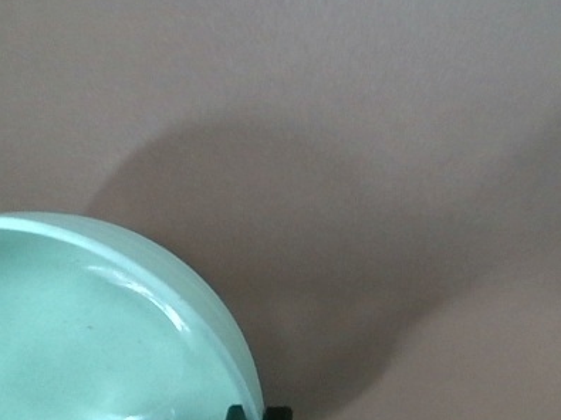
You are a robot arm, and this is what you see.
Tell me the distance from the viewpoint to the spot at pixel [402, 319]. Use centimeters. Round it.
roughly 22 centimeters

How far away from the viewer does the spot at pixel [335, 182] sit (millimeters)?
roughly 213 millimeters

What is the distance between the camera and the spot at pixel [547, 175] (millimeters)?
roughly 202 millimeters

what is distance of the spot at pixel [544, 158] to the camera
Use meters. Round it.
roughly 0.20 meters

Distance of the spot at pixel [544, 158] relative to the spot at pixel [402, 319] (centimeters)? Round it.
roughly 8 centimeters

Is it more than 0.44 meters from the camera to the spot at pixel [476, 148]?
no

